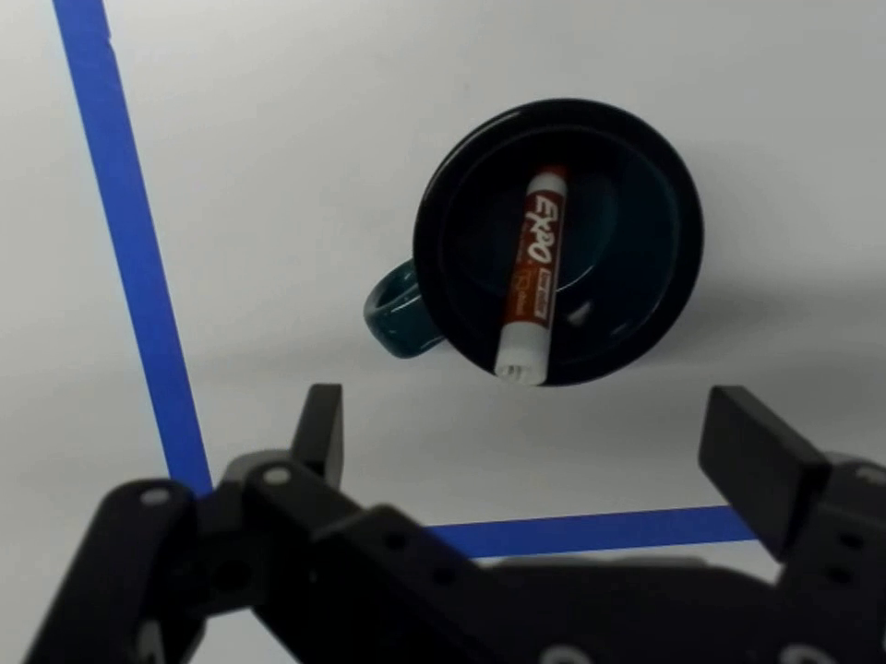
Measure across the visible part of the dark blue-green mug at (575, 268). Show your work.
Physical size: about 10.2 cm
Endpoints: (426, 189), (674, 320)
Apparent size = sqrt((674 - 426)^2 + (320 - 189)^2) = 280 px
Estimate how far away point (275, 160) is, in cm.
32.5
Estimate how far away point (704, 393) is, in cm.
35.4
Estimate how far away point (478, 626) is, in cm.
7.4
